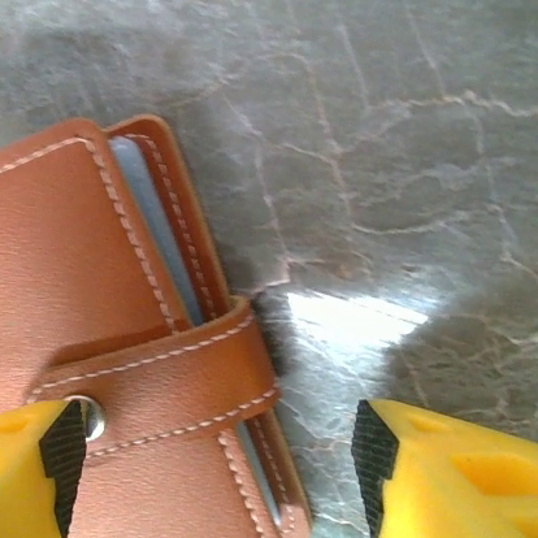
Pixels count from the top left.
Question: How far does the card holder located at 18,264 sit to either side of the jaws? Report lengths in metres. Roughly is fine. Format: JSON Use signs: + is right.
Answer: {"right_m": -0.04}

